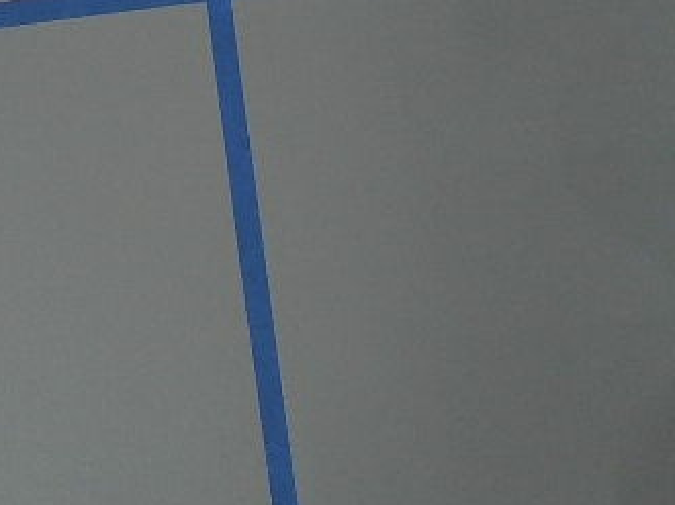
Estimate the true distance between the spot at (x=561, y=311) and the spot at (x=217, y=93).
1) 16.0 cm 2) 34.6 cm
1
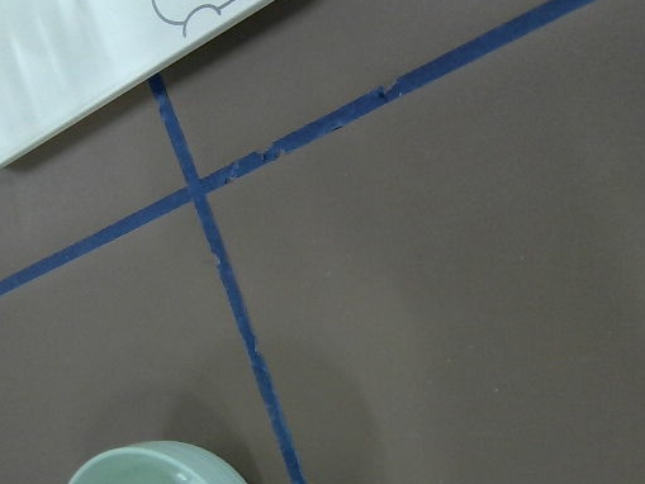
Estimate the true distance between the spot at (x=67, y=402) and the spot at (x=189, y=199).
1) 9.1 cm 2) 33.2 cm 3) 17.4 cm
3
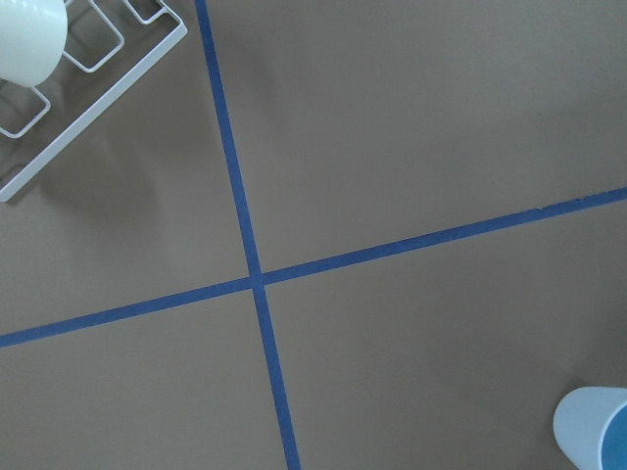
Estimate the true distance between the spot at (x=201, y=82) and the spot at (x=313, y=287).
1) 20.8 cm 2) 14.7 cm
1
